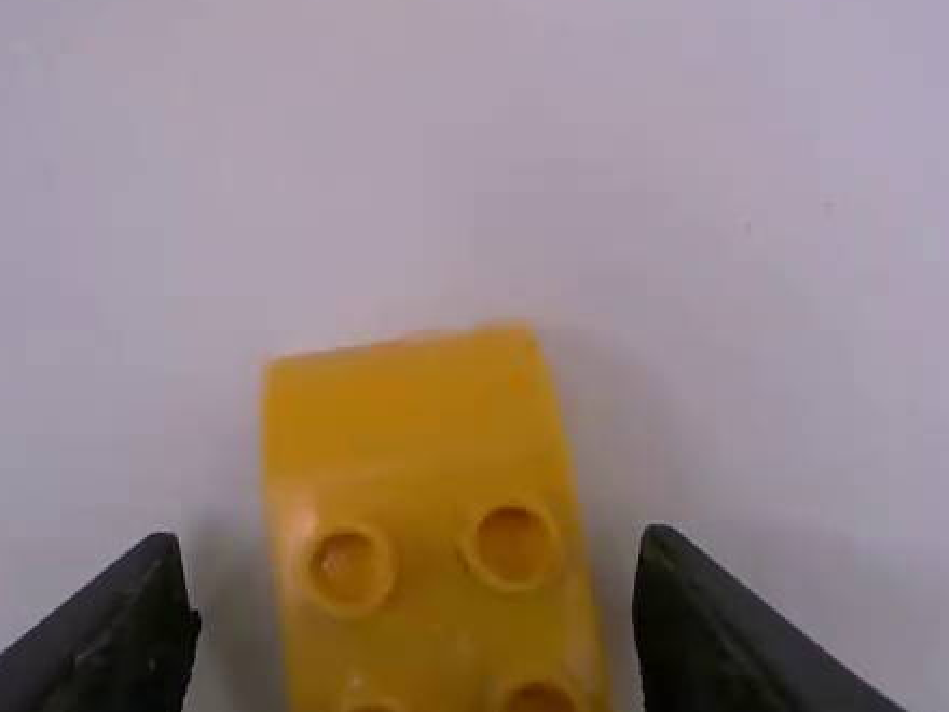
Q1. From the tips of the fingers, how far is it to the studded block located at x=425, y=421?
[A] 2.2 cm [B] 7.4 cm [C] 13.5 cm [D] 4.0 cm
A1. A

